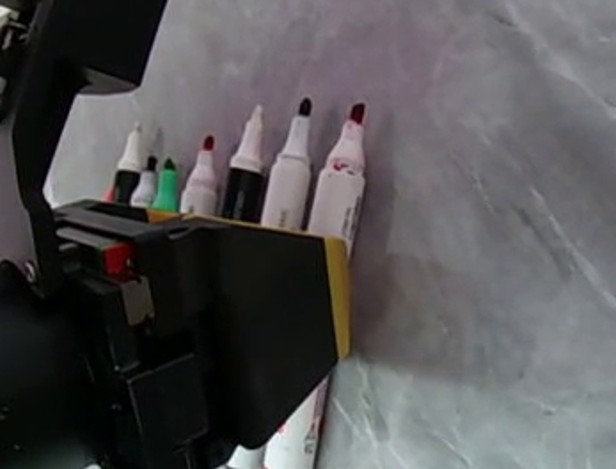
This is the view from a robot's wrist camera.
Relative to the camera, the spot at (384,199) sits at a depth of 10 inches.
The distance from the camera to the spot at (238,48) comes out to 13 inches.
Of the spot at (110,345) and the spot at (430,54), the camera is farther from the spot at (430,54).
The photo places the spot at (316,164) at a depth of 11 inches.
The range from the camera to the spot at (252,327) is 7 inches.
